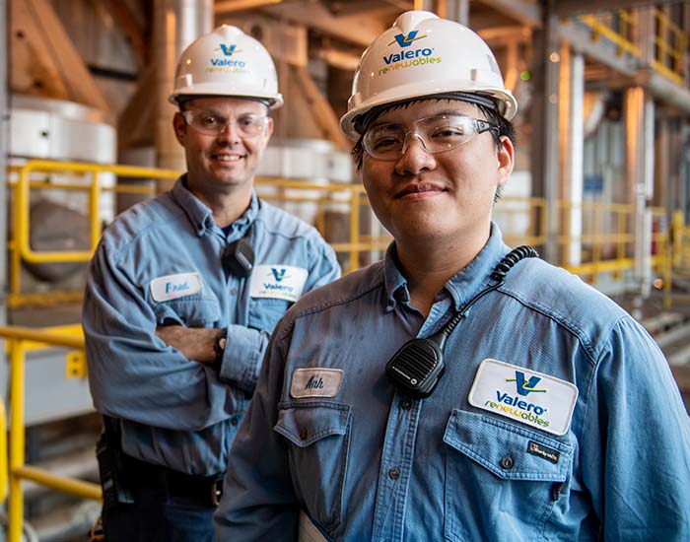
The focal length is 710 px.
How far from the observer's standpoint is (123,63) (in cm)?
956

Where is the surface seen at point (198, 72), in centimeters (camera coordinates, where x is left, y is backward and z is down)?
(48, -231, -65)

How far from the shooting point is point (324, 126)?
30.8 feet

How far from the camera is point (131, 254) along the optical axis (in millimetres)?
2123

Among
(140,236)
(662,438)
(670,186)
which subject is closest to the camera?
(662,438)

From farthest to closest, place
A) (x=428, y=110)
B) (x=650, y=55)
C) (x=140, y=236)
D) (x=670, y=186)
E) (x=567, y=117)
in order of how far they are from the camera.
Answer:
(x=670, y=186) > (x=650, y=55) > (x=567, y=117) > (x=140, y=236) > (x=428, y=110)

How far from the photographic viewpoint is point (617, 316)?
43.8 inches

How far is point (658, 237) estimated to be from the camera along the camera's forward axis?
39.5 feet

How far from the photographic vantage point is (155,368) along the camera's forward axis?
6.45ft

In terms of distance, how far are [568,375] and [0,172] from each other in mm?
3533

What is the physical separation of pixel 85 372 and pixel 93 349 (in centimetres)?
212

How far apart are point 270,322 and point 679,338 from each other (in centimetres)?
622

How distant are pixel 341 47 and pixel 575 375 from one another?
10.8 m

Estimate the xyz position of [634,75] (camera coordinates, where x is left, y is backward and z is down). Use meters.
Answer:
(-4.78, -11.66, -3.23)

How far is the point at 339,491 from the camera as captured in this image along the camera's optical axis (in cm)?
120

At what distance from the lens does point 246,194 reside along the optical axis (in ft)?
7.61

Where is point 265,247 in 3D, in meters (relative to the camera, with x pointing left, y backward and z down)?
(0.26, -2.27, -0.07)

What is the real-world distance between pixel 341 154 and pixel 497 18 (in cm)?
319

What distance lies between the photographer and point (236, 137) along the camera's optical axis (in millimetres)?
2162

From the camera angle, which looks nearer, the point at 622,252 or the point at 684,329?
the point at 684,329

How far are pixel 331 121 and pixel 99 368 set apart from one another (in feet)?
25.6

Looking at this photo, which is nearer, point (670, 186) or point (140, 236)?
point (140, 236)
